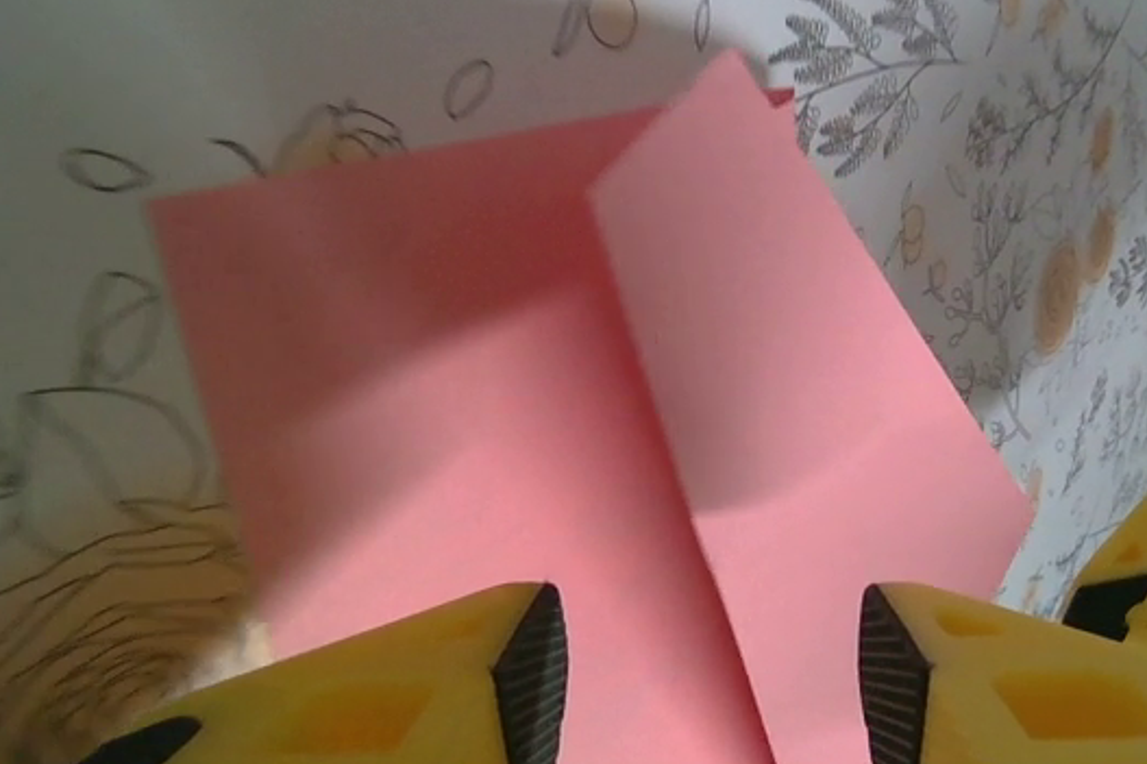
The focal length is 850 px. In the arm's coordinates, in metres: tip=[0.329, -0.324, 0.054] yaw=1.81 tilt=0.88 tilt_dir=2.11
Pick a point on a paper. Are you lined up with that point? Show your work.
Paper: pixel (425, 368)
Going straight down, the gripper lands at: (503, 520)
Offset right in the picture ~ -0.010 m
Offset up in the picture ~ 0.025 m
Picture right, in the arm's axes = (cos(yaw), sin(yaw)) = (cos(1.81), sin(1.81)) = (-0.237, 0.972)
Picture up, in the arm's axes = (-sin(yaw), cos(yaw)) = (-0.972, -0.237)
Move = offset right * picture right + offset up * picture up = -0.010 * (-0.237, 0.972) + 0.025 * (-0.972, -0.237) = (-0.022, -0.016) m
Target = tip + move = (0.329, -0.324) + (-0.022, -0.016) = (0.307, -0.340) m
Length of the move = sqrt((-0.022)**2 + (-0.016)**2) = 0.027 m
Lined up (within 0.02 m)? 0.027 >= 0.02, so no
